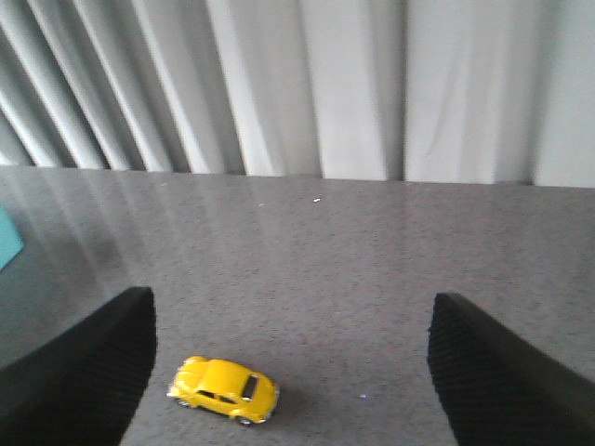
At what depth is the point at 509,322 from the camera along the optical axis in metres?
0.50

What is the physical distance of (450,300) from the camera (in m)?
0.10

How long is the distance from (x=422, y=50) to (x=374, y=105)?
0.317ft

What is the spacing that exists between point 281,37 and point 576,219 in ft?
1.52

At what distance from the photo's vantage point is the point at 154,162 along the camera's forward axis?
2.705 ft

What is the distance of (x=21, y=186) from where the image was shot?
83.8 centimetres

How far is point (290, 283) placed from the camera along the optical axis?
58.0 cm

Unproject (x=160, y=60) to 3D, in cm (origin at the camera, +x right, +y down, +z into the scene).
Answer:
(-19.8, -22.4, 68.2)

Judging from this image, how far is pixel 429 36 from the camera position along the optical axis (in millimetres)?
571

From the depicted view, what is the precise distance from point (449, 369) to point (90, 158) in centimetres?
88.3

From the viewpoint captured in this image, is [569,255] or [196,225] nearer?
[569,255]

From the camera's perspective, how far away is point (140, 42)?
0.69m

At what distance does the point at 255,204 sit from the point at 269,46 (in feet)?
0.77

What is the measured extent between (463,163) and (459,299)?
61.6cm

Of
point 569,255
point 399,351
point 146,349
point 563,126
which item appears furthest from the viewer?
point 563,126

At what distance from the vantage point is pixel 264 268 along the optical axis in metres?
0.61

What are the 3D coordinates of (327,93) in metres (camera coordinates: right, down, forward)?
(0.048, -0.171, 0.659)

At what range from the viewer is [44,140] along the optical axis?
0.86 m

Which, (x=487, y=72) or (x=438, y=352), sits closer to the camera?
(x=438, y=352)

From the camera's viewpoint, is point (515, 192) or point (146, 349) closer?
point (146, 349)

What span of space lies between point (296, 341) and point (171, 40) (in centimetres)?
45.8

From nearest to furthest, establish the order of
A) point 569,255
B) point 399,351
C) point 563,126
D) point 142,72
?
1. point 399,351
2. point 569,255
3. point 563,126
4. point 142,72

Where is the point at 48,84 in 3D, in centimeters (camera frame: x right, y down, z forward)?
(-40.9, -21.3, 76.9)
